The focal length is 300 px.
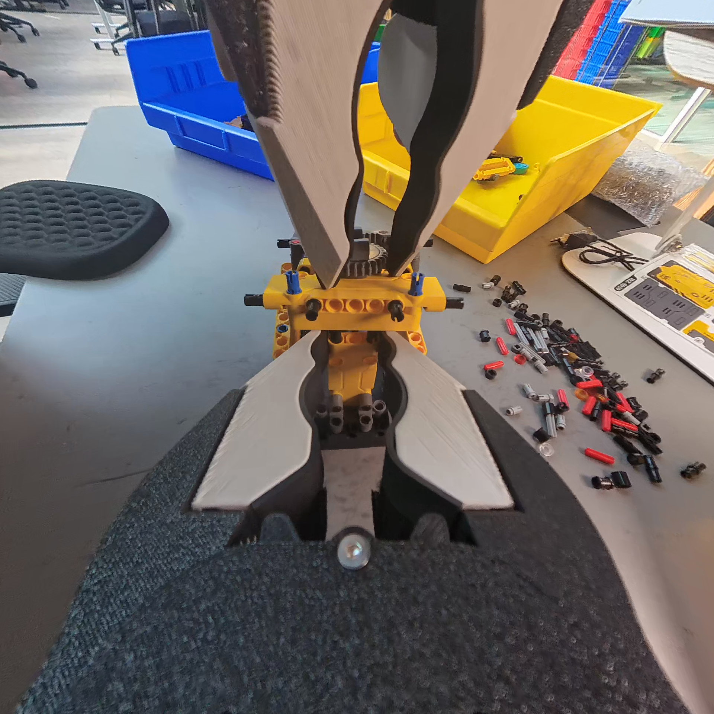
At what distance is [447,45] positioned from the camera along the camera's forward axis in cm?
7.3

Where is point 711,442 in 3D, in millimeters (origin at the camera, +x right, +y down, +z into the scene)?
(243, 58, 205)

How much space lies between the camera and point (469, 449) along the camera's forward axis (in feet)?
0.24

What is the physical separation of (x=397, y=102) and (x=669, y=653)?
0.26 m

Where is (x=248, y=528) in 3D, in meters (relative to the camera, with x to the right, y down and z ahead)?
(-0.023, 0.035, 0.062)

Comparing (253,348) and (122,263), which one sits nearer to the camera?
(253,348)

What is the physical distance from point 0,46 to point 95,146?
5038mm

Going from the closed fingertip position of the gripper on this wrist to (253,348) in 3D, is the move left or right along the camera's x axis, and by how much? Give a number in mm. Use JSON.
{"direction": "left", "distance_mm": 79}

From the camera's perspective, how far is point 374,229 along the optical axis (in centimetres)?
33.6

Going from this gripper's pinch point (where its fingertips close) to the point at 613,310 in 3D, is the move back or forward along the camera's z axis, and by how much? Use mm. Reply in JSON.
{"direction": "forward", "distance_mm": 128}

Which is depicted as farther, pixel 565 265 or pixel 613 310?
pixel 565 265

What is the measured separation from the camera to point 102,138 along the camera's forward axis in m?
0.43

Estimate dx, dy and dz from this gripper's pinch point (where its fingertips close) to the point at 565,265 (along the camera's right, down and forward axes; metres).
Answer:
(0.216, -0.081, 0.158)

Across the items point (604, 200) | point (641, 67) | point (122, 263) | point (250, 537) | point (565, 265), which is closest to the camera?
point (250, 537)

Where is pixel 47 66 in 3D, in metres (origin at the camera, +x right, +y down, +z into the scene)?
(-2.902, -2.717, 2.805)

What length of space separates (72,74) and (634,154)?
4.42 m

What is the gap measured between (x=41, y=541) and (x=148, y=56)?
1.694ft

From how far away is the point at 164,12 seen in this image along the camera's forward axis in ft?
7.04

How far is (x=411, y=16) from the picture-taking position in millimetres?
82

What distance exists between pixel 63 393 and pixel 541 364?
1.094 ft

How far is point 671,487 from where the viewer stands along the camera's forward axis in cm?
18.4

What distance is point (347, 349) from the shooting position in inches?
5.46

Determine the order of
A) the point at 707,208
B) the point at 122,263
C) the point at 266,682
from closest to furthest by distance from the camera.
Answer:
the point at 266,682 < the point at 122,263 < the point at 707,208

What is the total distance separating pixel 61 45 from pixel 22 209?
5.23 metres

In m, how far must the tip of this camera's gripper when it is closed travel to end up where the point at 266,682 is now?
0.13

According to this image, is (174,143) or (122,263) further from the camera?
(174,143)

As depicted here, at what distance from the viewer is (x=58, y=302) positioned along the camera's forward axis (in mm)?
240
